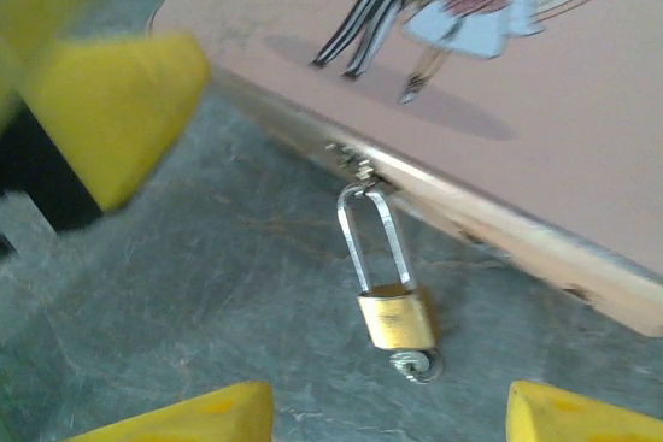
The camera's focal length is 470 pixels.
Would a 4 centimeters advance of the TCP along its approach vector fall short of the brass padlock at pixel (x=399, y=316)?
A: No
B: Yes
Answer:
B
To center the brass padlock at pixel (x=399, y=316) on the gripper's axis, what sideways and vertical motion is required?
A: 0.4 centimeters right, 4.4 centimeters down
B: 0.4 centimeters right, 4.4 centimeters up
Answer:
A
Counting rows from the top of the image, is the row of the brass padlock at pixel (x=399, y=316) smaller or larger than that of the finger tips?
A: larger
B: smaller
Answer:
B
